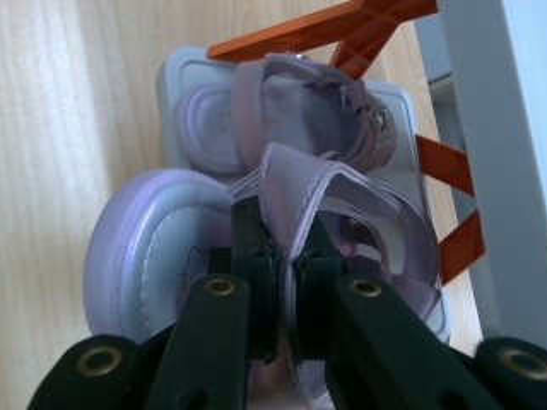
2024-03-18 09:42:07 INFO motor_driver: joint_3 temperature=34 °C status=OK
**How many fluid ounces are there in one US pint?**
There are 16 US fluid ounces in one US pint.

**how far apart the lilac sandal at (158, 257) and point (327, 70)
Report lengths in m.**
0.158m

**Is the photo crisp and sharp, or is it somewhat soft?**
The photo is somewhat soft, with little fine detail.

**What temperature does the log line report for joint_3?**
34 °C

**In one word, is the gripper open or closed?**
Closed

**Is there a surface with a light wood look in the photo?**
Yes, a surface with a light wood grain is visible.

